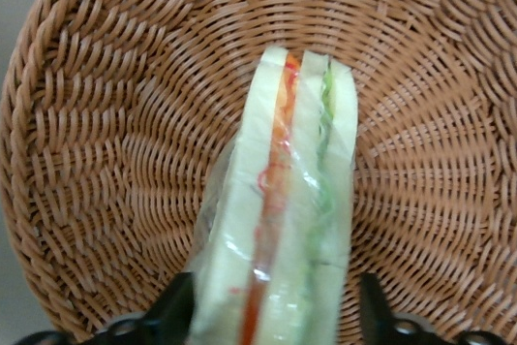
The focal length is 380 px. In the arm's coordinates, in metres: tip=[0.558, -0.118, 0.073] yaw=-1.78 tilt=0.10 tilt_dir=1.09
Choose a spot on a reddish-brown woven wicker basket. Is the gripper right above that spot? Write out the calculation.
Reddish-brown woven wicker basket: at (478, 122)
Where the gripper would land: (279, 286)
Error right in the image ≈ 0.100 m
Error up in the image ≈ 0.068 m
Image right, in the arm's axes = (cos(yaw), sin(yaw)) = (cos(-1.78), sin(-1.78)) = (-0.208, -0.978)
Image up, in the arm's axes = (-sin(yaw), cos(yaw)) = (0.978, -0.208)
Move = error right × image right + error up × image up = 0.100 × (-0.208, -0.978) + 0.068 × (0.978, -0.208) = (0.046, -0.112) m
Goal = tip + move = (0.558, -0.118) + (0.046, -0.112) = (0.604, -0.230) m
Length of the move = √(0.046² + (-0.112)²) = 0.121 m
Lined up (within 0.02 m)? 0.121 ≥ 0.02, so no
